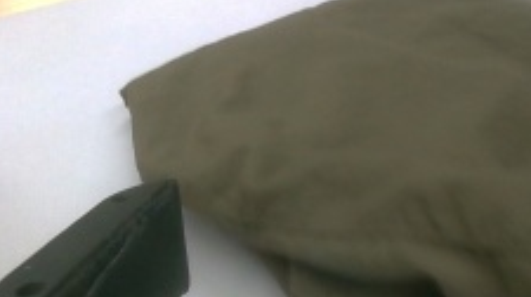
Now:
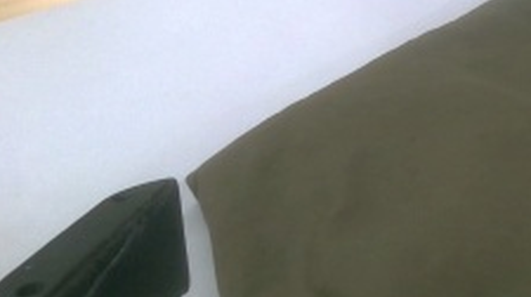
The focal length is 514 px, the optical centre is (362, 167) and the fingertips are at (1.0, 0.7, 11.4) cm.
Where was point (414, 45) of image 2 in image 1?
[310, 12]
